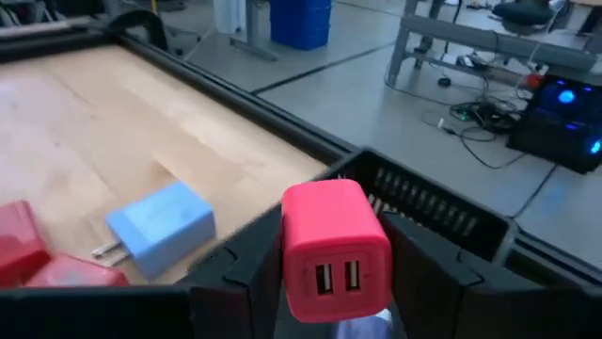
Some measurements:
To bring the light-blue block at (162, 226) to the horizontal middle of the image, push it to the right.
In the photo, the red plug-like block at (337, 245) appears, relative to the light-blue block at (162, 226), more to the right.
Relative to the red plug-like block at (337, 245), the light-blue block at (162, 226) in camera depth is farther.
